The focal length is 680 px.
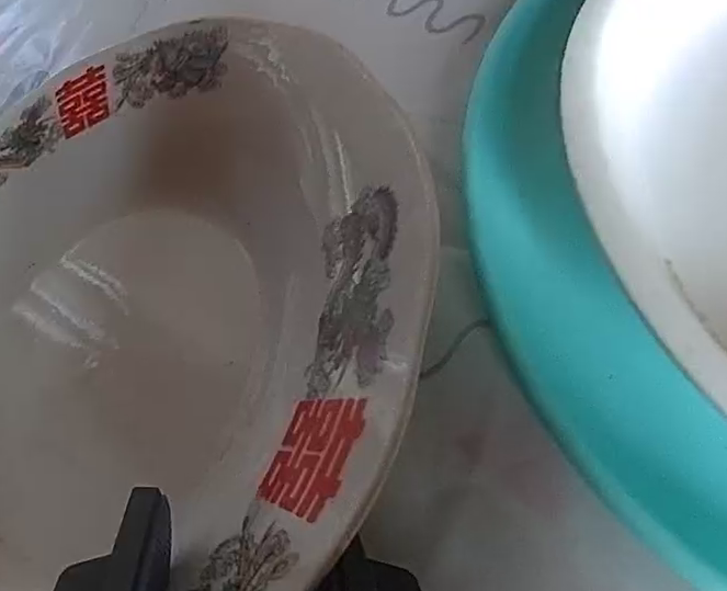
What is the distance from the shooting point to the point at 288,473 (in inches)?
4.16

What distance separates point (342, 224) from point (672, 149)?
0.236ft

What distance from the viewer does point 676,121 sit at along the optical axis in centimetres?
13.1

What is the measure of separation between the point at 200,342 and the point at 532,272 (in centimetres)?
7.7

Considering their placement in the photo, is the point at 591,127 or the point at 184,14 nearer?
the point at 591,127

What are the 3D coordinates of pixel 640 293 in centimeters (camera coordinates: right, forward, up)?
(4.4, 10.0, 0.1)

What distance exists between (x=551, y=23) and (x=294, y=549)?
0.14 meters

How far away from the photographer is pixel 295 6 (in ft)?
0.73

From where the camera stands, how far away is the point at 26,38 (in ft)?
1.03

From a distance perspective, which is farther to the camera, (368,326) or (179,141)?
(179,141)

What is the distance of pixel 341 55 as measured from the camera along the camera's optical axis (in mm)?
140

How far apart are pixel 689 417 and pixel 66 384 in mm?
145

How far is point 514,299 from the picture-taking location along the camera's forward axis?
0.13m

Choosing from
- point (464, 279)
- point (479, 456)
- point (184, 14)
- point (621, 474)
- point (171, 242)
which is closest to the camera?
point (621, 474)

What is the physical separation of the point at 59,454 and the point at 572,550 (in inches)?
4.74

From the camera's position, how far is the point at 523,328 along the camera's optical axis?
0.12m

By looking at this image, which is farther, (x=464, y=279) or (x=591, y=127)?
(x=464, y=279)

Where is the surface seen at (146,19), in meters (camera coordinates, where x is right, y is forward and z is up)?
(-0.089, 0.264, 0.121)

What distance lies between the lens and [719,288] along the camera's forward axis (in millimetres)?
120

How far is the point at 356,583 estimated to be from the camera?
89 mm

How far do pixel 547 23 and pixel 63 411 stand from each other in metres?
0.16

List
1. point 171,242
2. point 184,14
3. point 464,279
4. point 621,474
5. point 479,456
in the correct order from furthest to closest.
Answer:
point 184,14, point 171,242, point 464,279, point 479,456, point 621,474

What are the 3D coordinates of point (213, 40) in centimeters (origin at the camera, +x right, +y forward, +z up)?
(-3.7, 16.5, 6.7)
